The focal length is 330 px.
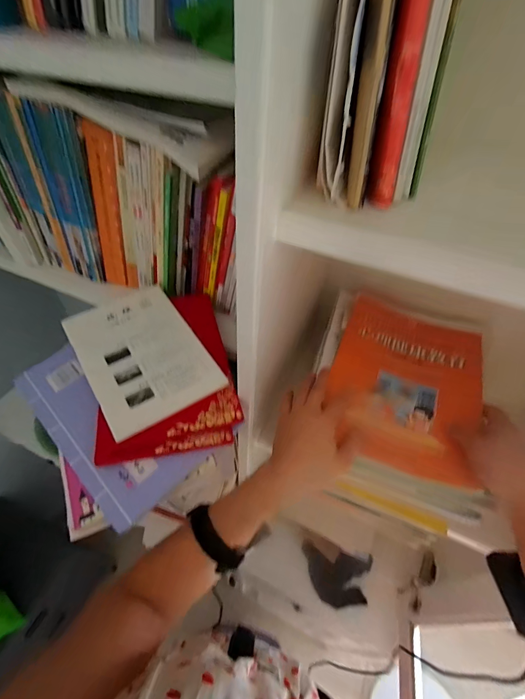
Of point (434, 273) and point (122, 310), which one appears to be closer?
point (122, 310)

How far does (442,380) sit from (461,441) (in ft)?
0.35

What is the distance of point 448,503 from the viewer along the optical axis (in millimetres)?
373

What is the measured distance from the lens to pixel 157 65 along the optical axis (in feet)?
1.11

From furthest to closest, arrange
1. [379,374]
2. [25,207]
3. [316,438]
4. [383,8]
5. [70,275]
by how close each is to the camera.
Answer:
[70,275], [25,207], [379,374], [316,438], [383,8]

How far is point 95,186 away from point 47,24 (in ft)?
0.49

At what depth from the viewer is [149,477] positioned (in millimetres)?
365

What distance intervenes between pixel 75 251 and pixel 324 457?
1.641ft

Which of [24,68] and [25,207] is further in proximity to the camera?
[25,207]

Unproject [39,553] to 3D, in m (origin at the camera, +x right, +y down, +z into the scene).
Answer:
(-0.837, 0.770, 1.146)

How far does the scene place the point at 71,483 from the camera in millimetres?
371

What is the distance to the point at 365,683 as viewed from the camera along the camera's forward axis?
1065 mm

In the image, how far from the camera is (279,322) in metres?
0.58

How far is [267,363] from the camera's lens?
593 millimetres

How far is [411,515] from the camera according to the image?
40.4cm

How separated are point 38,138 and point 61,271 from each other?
22.8 centimetres

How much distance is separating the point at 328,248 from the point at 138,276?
31.6cm

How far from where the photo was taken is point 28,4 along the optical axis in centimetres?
34.4

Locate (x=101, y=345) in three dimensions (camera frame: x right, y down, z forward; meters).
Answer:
(-0.214, -0.003, 0.425)

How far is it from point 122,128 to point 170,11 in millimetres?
113

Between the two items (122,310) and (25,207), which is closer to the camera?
(122,310)

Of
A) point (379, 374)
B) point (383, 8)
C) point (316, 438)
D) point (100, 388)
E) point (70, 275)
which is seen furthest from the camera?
point (70, 275)

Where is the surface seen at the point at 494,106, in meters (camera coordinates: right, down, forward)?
(0.321, -0.334, 0.493)
